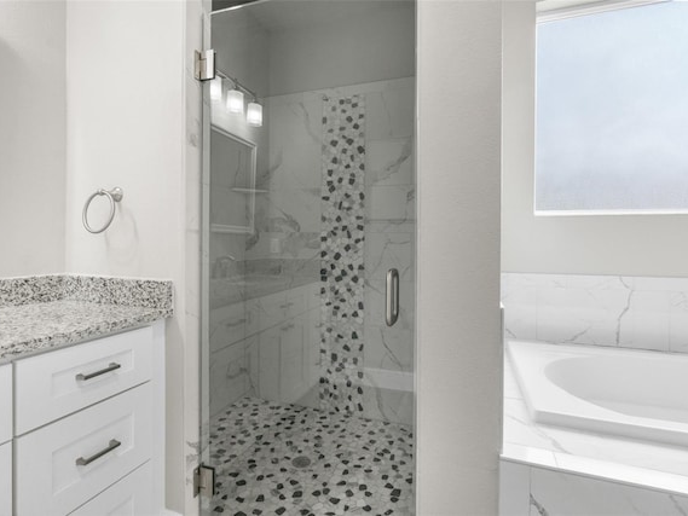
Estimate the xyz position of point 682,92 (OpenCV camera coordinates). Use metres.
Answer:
(1.82, -0.89, 1.98)

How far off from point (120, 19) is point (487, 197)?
1579 millimetres

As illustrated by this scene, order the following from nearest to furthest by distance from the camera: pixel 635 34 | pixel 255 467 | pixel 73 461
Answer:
1. pixel 73 461
2. pixel 255 467
3. pixel 635 34

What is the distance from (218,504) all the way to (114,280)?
95cm

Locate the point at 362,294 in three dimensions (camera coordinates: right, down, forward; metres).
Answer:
(0.06, 0.12, 1.27)

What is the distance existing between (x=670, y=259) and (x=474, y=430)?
1.71 meters

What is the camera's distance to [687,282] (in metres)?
1.97

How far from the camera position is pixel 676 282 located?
1.98m

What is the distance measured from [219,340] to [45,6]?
5.00ft

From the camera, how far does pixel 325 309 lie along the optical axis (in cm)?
131

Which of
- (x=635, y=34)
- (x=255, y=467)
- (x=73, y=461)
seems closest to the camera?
(x=73, y=461)

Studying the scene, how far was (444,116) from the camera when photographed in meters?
1.13

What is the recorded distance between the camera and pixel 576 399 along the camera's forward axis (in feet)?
4.69

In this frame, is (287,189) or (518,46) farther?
(518,46)

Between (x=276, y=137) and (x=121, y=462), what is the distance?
1.21 m

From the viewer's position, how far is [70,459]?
3.56 ft

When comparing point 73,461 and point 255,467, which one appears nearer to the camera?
point 73,461

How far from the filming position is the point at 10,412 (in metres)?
0.93

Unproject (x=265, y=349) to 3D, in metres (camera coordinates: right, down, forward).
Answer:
(-0.29, 0.34, 1.39)

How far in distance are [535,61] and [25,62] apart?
253cm

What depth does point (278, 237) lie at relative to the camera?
4.47 feet

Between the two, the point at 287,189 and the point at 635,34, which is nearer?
the point at 287,189

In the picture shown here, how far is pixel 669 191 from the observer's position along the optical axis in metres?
2.02
